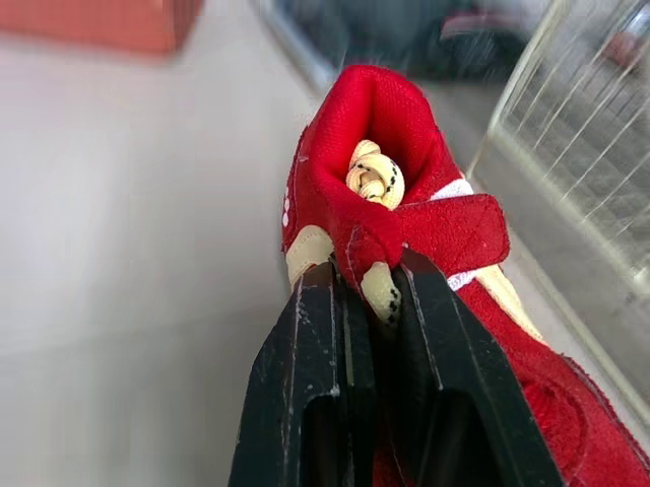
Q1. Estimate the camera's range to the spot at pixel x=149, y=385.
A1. roughly 0.118 metres

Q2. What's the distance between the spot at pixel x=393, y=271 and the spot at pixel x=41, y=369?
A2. roughly 0.111 metres

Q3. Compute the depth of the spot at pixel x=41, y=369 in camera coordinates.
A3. roughly 0.116 metres

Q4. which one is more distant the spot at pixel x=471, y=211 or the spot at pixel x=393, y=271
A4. the spot at pixel x=471, y=211

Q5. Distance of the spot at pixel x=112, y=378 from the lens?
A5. roughly 0.118 metres

